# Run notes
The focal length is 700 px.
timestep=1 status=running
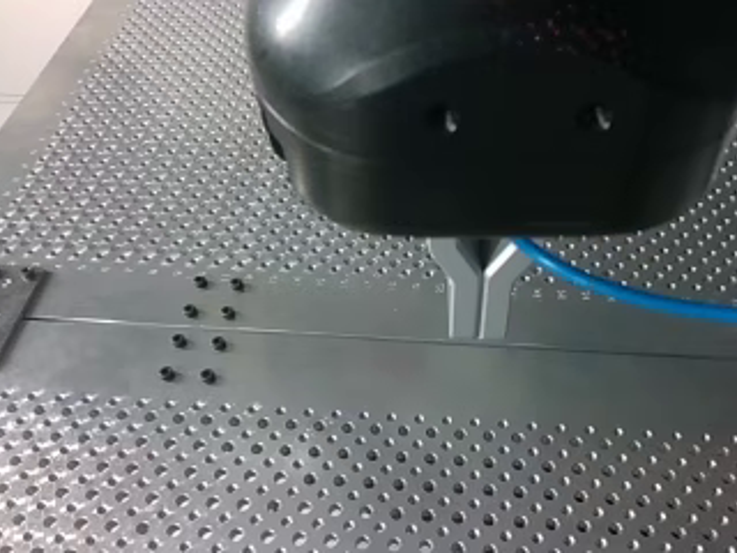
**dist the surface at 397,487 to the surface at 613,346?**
200 millimeters.

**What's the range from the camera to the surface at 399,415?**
496 millimeters.

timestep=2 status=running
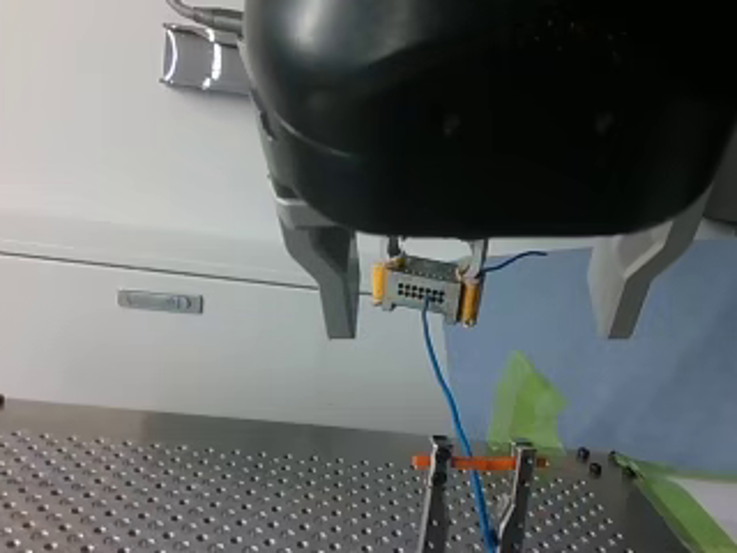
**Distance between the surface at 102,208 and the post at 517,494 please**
1205 millimeters.

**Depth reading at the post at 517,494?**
198 millimeters.

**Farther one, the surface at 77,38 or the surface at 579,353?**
The surface at 77,38.

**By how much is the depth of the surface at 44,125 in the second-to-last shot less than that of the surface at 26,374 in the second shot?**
323 millimeters.

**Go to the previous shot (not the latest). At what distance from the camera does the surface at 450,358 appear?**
526 millimeters.

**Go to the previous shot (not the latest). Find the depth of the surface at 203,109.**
750 millimeters.

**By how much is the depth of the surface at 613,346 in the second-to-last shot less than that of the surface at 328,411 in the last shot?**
554 millimeters.

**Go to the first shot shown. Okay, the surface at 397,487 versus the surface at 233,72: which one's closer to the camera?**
The surface at 397,487.

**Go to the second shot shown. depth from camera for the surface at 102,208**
1276 millimeters.

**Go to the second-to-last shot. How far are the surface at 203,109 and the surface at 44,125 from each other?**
157 millimeters.

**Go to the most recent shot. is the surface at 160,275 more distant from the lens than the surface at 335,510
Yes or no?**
Yes.

